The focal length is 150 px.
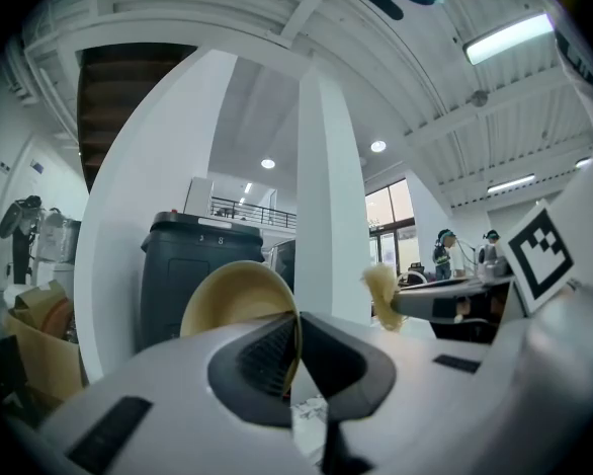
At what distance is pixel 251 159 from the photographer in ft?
13.622

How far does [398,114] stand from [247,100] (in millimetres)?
2866

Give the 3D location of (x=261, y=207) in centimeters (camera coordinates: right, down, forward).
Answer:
(-132.2, -115.1, 564.0)

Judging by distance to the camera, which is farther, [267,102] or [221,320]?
[267,102]

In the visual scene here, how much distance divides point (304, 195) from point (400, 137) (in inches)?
71.56

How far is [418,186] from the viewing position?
3.837m

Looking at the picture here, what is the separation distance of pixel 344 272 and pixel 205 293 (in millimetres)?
405

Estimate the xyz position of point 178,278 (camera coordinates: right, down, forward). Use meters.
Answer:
(-0.438, 0.151, 0.477)

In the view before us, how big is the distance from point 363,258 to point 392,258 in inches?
210.30

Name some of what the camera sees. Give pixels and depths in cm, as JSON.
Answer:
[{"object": "bowl", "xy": [238, 301], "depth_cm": 13.2}]

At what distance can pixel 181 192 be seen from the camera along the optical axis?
1247mm

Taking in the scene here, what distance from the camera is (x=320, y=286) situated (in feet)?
1.557

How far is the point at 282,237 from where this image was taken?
5.638m

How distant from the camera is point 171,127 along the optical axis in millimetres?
636

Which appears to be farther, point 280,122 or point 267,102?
point 280,122

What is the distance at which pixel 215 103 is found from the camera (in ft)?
4.697

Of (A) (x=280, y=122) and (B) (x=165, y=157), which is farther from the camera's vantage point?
(A) (x=280, y=122)

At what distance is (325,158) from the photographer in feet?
1.730
